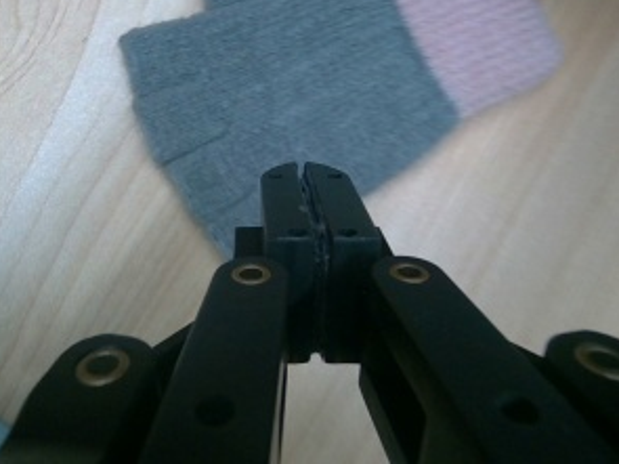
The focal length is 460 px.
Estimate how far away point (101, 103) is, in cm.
15.8
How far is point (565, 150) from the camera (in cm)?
17.9
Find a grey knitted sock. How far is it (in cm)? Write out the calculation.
Position in the image: (288, 78)
Opposite edges: (156, 154), (407, 37)
Span in pixels = sqrt((407 - 156)^2 + (154 - 37)^2) = 277 px
Physical span ≈ 10.3 cm
Distance from the camera = focal length * physical span / span in pixels = 460 * 10.3 / 277 = 17.1 cm
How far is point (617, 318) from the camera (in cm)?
17.4
